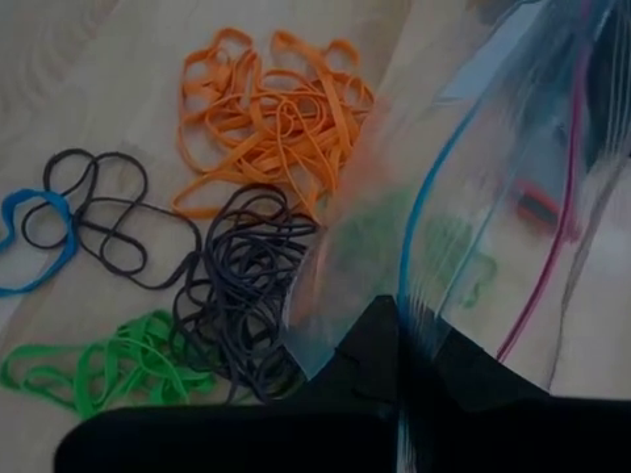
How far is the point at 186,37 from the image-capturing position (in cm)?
28.1

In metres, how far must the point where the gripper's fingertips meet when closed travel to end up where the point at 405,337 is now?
0.029

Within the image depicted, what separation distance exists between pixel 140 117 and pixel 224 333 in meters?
0.137

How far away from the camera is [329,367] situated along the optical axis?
0.066 m

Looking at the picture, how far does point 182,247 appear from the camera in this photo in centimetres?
25.2

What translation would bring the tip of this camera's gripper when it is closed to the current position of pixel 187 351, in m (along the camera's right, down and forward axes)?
(-0.087, 0.041, 0.120)

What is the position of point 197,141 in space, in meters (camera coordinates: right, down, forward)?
(-0.071, -0.058, 0.267)

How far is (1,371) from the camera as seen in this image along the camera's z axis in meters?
0.212

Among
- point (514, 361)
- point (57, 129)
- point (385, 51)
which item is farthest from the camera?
point (385, 51)

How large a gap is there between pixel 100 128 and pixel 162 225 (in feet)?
0.217

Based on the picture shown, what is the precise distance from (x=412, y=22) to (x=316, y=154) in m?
0.154

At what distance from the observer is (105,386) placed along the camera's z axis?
0.219m

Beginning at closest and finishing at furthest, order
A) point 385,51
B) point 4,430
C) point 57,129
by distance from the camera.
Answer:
point 4,430 → point 57,129 → point 385,51

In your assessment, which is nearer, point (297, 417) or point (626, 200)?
point (297, 417)

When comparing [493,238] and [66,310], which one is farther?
[493,238]

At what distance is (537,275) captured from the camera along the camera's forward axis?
31.8 cm

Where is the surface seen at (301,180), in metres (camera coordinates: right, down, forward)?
(-0.008, -0.036, 0.277)

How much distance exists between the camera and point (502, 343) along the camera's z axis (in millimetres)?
296

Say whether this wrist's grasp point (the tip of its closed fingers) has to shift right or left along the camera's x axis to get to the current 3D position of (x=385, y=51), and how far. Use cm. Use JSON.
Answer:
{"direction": "right", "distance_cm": 3.4}

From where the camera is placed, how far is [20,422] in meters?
0.214

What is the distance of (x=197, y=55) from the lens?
277mm

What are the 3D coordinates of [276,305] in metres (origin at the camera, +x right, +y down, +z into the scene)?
(-0.022, 0.040, 0.251)

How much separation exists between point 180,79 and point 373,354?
0.822 feet

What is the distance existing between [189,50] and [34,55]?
84mm

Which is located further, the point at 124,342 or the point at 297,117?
the point at 297,117

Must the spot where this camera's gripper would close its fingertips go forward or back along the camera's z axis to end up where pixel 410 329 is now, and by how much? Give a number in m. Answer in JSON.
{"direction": "back", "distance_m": 0.028}

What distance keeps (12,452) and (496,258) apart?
1.009ft
